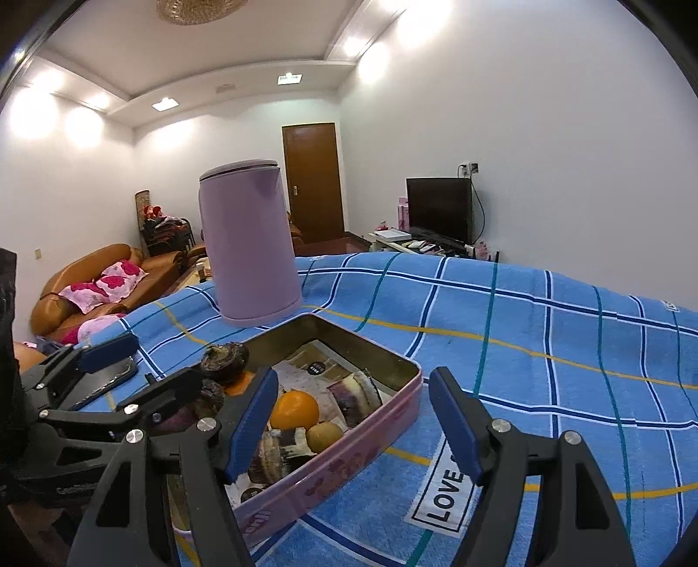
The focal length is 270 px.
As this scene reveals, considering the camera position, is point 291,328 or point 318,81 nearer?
point 291,328

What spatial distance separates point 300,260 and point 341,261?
0.360ft

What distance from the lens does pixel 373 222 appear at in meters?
3.346

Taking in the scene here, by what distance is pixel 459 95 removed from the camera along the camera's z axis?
53.74 inches

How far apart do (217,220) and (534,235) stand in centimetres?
151.2

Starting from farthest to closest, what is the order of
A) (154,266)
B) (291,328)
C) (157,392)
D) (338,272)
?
(154,266) > (338,272) > (291,328) > (157,392)

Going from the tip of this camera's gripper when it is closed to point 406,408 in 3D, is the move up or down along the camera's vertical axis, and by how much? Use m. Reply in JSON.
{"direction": "down", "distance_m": 0.040}

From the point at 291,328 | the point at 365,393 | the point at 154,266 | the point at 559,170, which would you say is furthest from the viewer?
the point at 154,266

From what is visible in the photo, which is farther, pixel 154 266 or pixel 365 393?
pixel 154 266

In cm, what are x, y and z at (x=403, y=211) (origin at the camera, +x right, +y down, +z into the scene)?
(46.9, -82.9, 237.1)

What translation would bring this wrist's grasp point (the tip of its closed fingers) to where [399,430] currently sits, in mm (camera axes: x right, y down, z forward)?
(33, 59, 50)

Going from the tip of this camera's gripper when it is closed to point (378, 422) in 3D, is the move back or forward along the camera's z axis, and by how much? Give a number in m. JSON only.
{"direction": "forward", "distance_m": 0.026}

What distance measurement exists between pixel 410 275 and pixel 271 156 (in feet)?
13.833

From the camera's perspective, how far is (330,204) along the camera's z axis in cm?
422.9

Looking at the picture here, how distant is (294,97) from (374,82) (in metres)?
1.775

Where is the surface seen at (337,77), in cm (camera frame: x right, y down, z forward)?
(-23.0, -341.1, 303.0)

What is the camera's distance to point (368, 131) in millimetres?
2863

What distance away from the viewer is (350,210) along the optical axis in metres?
4.071

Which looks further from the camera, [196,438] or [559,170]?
[559,170]

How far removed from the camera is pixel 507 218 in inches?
54.28

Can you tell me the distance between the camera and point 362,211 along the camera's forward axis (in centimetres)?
363.0

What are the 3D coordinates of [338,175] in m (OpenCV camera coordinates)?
(-0.234, -2.078, 4.085)

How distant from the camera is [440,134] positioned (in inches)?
67.47

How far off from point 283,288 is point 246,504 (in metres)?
0.308

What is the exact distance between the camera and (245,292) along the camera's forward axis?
0.348 metres

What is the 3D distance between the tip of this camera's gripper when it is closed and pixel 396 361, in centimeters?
8.6

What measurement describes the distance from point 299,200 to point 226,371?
427.7 centimetres
